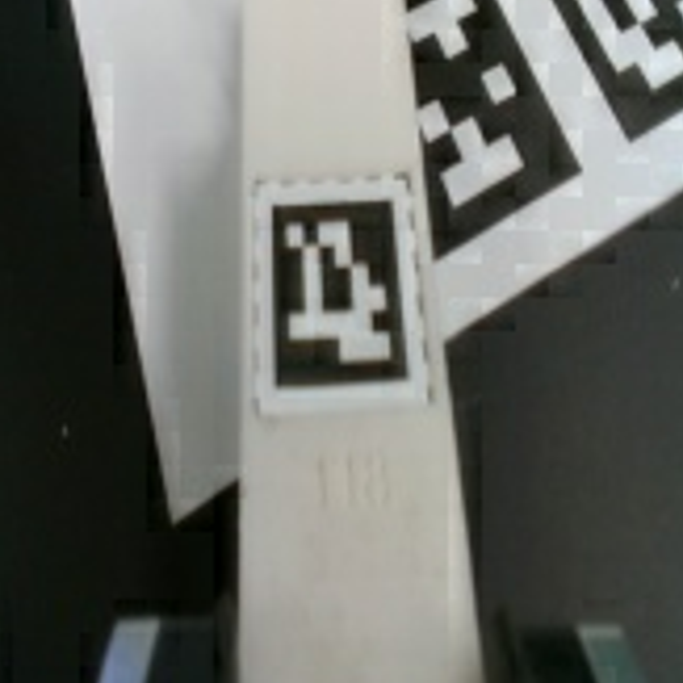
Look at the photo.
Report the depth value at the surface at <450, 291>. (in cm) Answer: Maybe 13.9cm.
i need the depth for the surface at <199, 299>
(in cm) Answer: Approximately 13.6cm.
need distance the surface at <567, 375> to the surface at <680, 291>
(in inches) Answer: About 1.2in, straight-line.
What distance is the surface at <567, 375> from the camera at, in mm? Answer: The depth is 134mm.
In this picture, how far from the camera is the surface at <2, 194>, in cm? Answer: Estimated at 14.2cm.
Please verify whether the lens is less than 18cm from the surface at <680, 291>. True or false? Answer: True
